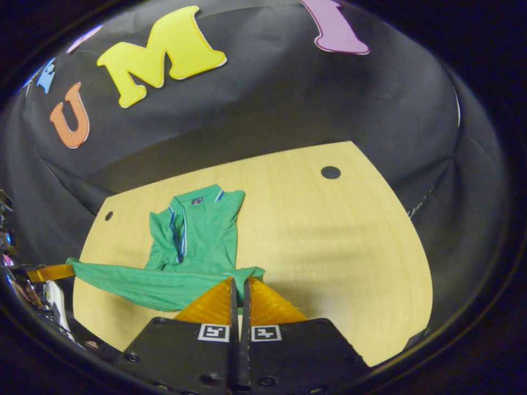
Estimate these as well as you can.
Check the photo: how much farther is point x=379, y=167 than the table @ x=340, y=246? (Unit: cm) A rough figure will do. Leave out the unit.
21

Need the closer of the shirt @ x=193, y=241 and point x=305, y=120 to the camera.
shirt @ x=193, y=241

What distance separates point x=244, y=124 from the camera? (Unit: cm) A rough figure will do. Leave out the unit.
44

How far is the table @ x=340, y=246 located from point x=312, y=290? (Unit: cm) A rough figure will do. Leave out the unit.
11

distance camera point x=336, y=230
(Unit: cm) A rough figure will do. Leave out the unit.
34

If you measured straight from point x=379, y=167 to the shirt @ x=193, y=241 with a ruler, what would you get? (Unit: cm) A rough figure will do. Leave out the unit.
65

What's the range from the camera to point x=112, y=170? (Unit: cm) A rough figure will do. Leave out the unit.
50

Distance, point x=244, y=124 to point x=112, y=170? (Unit: cm) A rough figure will do. Leave out the unit.
55

